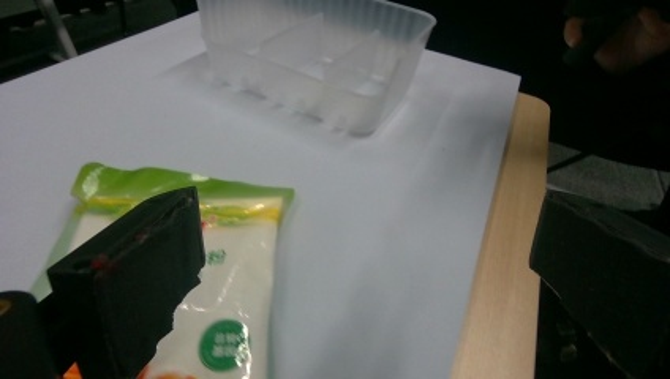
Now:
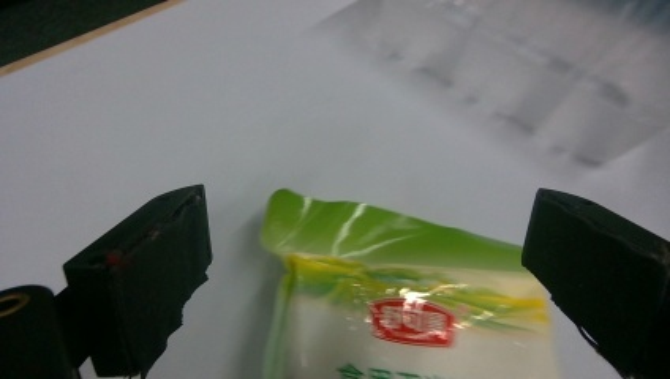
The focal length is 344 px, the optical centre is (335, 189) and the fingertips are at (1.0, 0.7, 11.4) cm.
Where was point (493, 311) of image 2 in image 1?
[237, 217]
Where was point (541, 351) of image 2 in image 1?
[258, 233]
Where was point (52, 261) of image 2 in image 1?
out of view
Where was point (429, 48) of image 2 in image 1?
[242, 75]
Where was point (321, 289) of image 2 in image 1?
[105, 211]
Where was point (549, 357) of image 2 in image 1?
[266, 237]
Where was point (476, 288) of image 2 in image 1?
[226, 206]
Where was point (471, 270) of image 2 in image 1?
[229, 199]
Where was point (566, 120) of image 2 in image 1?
[341, 110]
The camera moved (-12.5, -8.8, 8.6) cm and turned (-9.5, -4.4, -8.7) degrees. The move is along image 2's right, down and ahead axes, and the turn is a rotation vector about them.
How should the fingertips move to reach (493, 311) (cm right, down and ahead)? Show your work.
Same point in image 1: (237, 217)
Lens distortion: small
With the camera's turn undone = (237, 217) rotated by (9.5, 4.4, 8.7) degrees = (266, 147)
Parallax in x = 266 − 493 = -227 px
Pixels from centre = 266 − 335 = -69 px
Depth = (focal length × move right − pixels from centre × move ahead) ÷ parallax = (344 × (-12.5) − (-69) × 8.6) ÷ (-227) = (-4300 − (-593.4)) ÷ (-227) = -3706.6 ÷ (-227) = 16.3 cm
Right of the camera = (x − centre x) × depth ÷ focal length = (493 − 335) × 16.3 ÷ 344 = 7.5 cm
Down from the camera = (y − centre y) × depth ÷ focal length = (311 − 189) × 16.3 ÷ 344 = 5.8 cm
Offset = (right, down, depth) − fingertips = (7.5, 5.8, 16.3) − (1.0, 0.7, 11.4) = (6.5, 5.1, 4.9) cm
Is that point where the fingertips would close? no
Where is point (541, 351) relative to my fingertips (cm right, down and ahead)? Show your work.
Same point in image 1: (258, 233)
Lens distortion: small
With the camera's turn undone = (258, 233) rotated by (9.5, 4.4, 8.7) degrees = (284, 166)
Parallax in x = 284 − 541 = -257 px
Pixels from centre = 284 − 335 = -51 px
Depth = (focal length × move right − pixels from centre × move ahead) ÷ parallax = (344 × (-12.5) − (-51) × 8.6) ÷ (-257) = (-4300 − (-438.6)) ÷ (-257) = -3861.4 ÷ (-257) = 15.0 cm
Right of the camera = (x − centre x) × depth ÷ focal length = (541 − 335) × 15.0 ÷ 344 = 9.0 cm
Down from the camera = (y − centre y) × depth ÷ focal length = (351 − 189) × 15.0 ÷ 344 = 7.1 cm
Offset = (right, down, depth) − fingertips = (9.0, 7.1, 15.0) − (1.0, 0.7, 11.4) = (8.0, 6.4, 3.6) cm
Is that point where the fingertips would close? no
